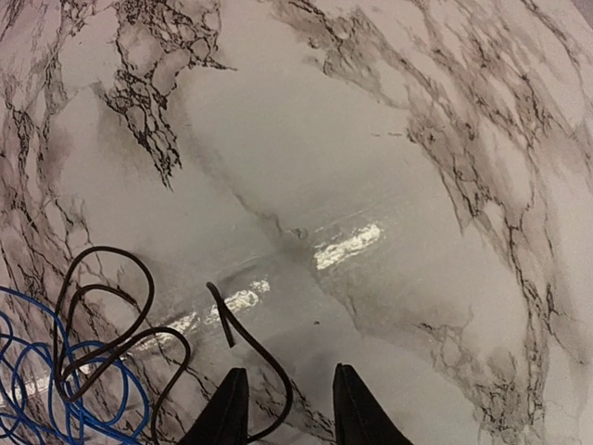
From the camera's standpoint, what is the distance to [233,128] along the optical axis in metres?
0.124

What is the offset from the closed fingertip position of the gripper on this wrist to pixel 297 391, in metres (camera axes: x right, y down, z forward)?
(0.002, 0.013, 0.015)

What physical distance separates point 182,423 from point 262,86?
14.4 cm

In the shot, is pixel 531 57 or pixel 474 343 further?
pixel 531 57

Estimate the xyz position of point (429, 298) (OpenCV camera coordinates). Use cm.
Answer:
(5.5, 3.0, 11.4)

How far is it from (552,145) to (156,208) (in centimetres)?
19.2

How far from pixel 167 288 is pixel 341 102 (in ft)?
0.336

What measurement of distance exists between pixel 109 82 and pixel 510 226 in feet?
0.648

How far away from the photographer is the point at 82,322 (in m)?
0.113

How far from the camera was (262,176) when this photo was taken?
0.397 ft

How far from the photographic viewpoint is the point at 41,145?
126mm

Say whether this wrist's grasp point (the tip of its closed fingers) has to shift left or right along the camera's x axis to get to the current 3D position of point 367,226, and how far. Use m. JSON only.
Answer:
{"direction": "right", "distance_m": 0.028}

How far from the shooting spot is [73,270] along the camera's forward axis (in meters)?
0.116

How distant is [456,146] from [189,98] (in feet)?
0.384

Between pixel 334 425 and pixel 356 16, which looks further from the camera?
pixel 356 16

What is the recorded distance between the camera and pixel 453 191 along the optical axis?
4.71 inches

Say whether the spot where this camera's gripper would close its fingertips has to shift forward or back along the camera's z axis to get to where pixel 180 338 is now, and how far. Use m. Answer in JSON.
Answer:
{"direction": "forward", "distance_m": 0.019}

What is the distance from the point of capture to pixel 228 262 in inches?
4.59

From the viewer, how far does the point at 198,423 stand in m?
0.062

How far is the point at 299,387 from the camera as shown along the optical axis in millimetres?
109

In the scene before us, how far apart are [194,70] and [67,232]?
0.092 meters

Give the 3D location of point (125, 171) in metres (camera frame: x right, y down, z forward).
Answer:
(-0.069, -0.021, 0.122)

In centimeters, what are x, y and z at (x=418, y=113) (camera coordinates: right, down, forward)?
(5.6, -4.6, 12.5)

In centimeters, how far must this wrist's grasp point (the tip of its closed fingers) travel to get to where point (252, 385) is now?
2.4

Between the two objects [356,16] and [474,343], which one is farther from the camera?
[356,16]
